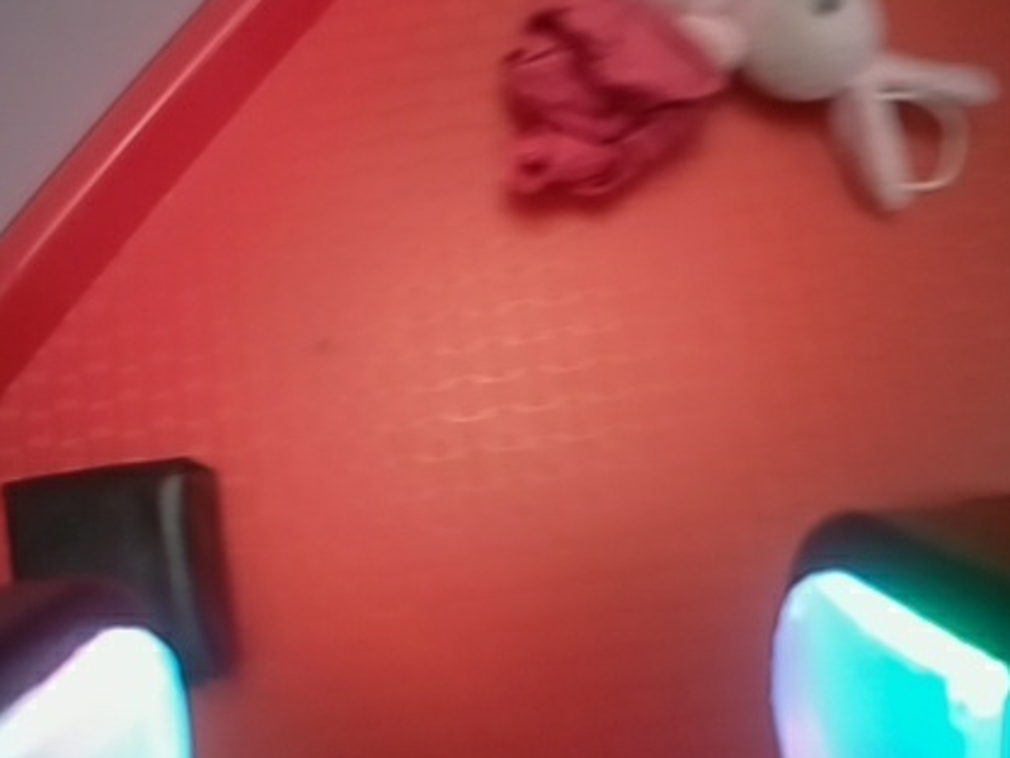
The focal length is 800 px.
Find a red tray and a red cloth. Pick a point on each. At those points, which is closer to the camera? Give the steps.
Red tray: pixel (529, 451), depth: about 18.4 cm
Red cloth: pixel (609, 88), depth: about 16.3 cm
Comparison: 16.3 < 18.4
Answer: red cloth
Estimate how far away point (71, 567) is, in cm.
15.8
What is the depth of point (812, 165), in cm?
19.7
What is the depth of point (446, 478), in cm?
18.3
